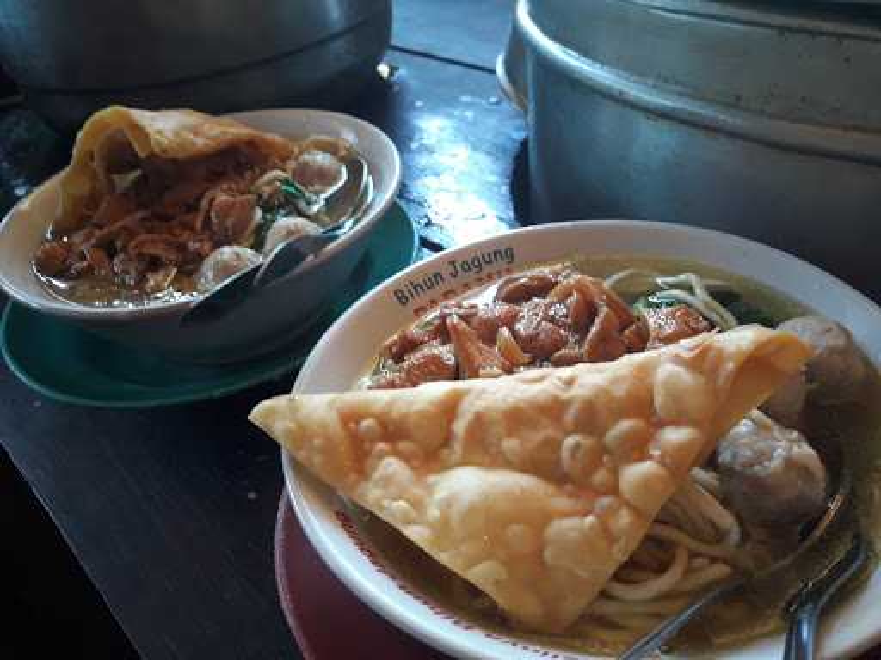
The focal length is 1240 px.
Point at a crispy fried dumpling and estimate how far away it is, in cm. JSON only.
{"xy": [535, 461], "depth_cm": 31.4}
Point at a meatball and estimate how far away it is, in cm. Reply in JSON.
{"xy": [770, 473], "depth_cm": 31.9}
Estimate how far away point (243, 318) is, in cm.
42.2
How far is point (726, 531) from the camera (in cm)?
33.0
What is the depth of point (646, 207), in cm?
43.2
